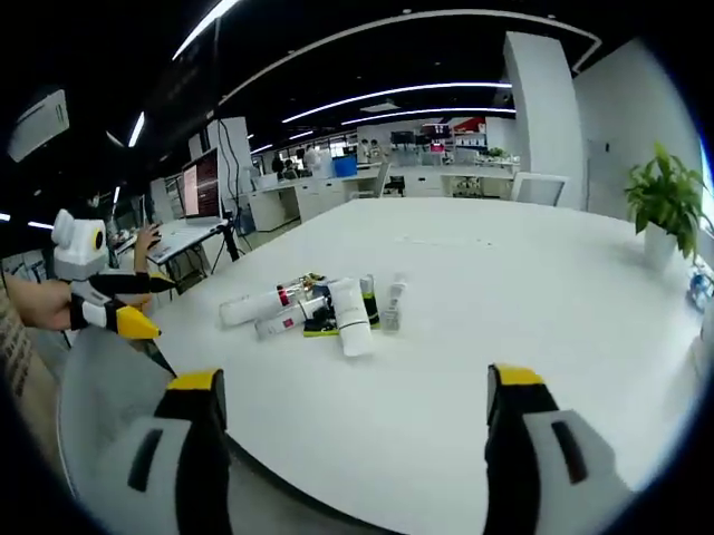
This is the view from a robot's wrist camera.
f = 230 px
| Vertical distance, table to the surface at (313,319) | 0 centimetres |
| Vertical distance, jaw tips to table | 12 centimetres |
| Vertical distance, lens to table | 23 centimetres |
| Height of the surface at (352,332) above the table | 3 centimetres |
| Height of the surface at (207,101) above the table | 48 centimetres |
